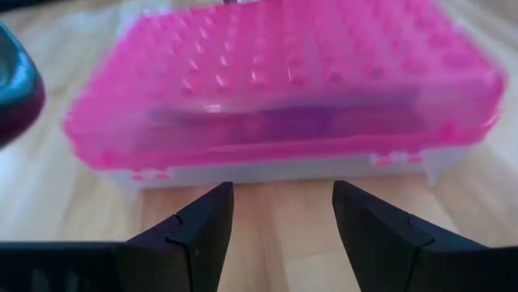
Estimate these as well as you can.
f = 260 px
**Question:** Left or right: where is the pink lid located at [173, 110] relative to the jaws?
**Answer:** left

